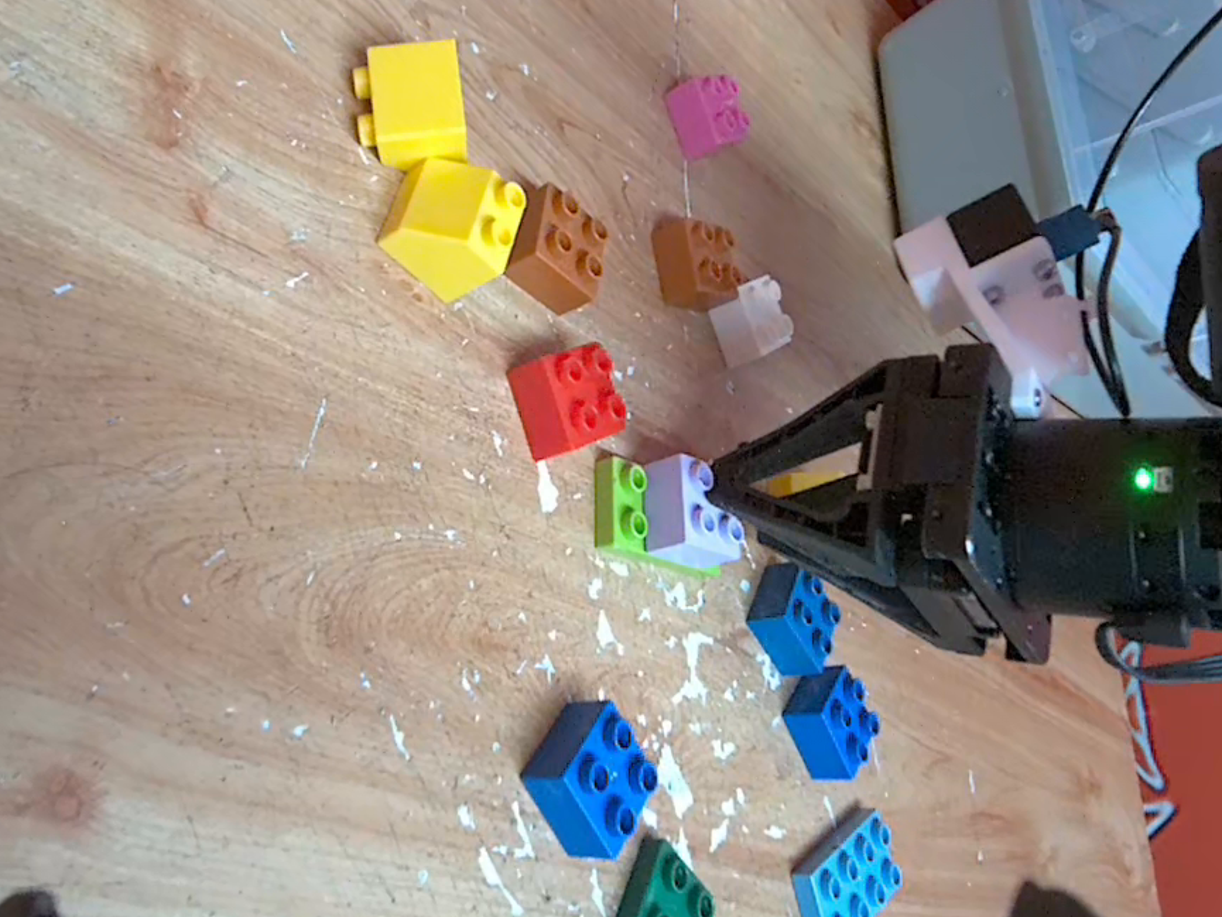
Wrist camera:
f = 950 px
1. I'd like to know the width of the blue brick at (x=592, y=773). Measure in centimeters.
About 3.8 centimeters.
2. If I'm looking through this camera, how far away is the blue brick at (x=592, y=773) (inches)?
Somewhere near 11.5 inches.
